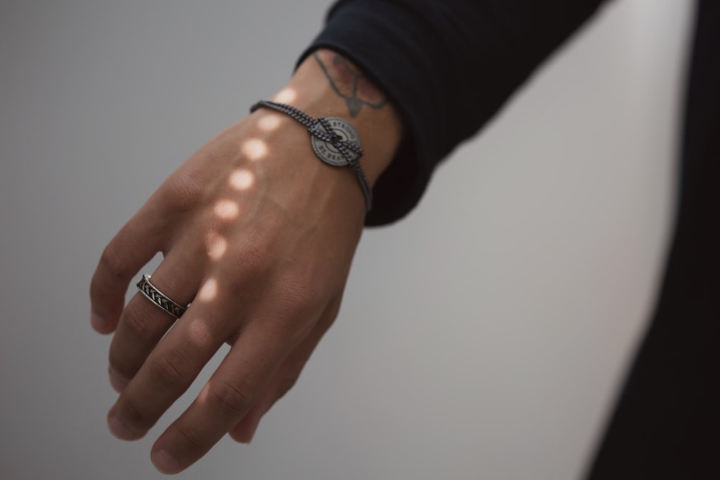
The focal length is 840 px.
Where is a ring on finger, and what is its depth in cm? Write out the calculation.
Pixel: (160, 298)
Opposite edges: (138, 281), (181, 315)
Apparent size = sqrt((181 - 138)^2 + (315 - 281)^2) = 55 px
True size: about 2.2 cm
Depth = focal length * true size / apparent size = 840 * 2.2 / 55 = 33.6 cm
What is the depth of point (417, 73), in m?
0.388
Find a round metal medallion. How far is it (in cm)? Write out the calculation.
Pixel: (331, 149)
Opposite edges: (325, 162), (345, 121)
Apparent size = sqrt((345 - 325)^2 + (162 - 121)^2) = 46 px
True size: about 2.0 cm
Depth = focal length * true size / apparent size = 840 * 2.0 / 46 = 36.5 cm
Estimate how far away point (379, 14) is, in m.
0.391
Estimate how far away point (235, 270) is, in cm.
33.0
